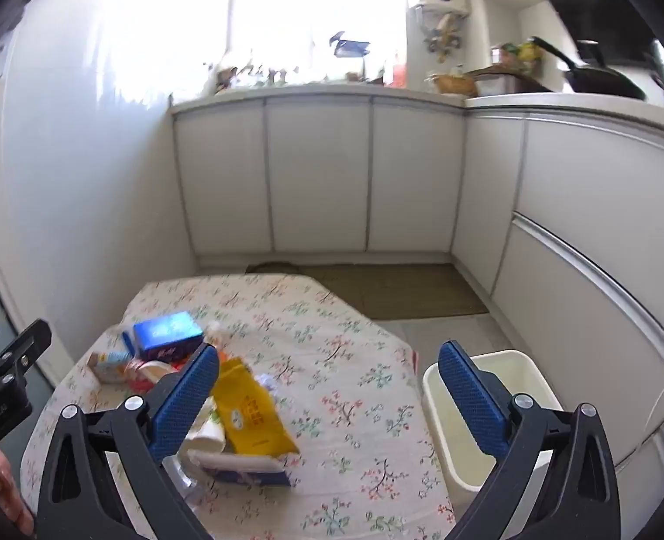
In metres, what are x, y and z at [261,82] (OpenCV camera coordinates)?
(-0.349, -0.941, 1.079)

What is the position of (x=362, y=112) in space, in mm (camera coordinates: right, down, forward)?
(92, -468, 703)

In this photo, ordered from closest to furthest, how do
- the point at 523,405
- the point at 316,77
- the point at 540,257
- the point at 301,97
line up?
the point at 523,405 → the point at 540,257 → the point at 301,97 → the point at 316,77

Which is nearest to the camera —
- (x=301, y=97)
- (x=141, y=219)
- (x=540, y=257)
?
(x=540, y=257)

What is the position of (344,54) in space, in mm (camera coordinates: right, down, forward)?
(58, -924, 882)

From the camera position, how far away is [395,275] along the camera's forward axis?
3.241 feet

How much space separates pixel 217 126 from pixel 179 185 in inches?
9.46

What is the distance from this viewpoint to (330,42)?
2.692ft

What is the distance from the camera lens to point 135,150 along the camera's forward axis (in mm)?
661

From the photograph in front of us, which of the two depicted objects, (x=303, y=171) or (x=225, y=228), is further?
(x=225, y=228)

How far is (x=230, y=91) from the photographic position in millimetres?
634

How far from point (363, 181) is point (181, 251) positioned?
2.285 ft

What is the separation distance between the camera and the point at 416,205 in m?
0.862

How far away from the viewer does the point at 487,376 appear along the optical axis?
78 mm

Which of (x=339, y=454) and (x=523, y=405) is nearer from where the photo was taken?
(x=523, y=405)

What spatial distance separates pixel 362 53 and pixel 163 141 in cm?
87.9

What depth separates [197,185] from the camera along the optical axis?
0.778m

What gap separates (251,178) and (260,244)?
0.233 meters

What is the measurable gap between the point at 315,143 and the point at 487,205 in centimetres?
57.9

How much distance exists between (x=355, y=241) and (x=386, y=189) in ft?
0.688

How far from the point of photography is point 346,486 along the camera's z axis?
9.94 inches

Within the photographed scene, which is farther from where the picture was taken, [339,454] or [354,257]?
[354,257]

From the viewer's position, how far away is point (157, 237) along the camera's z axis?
2.875ft
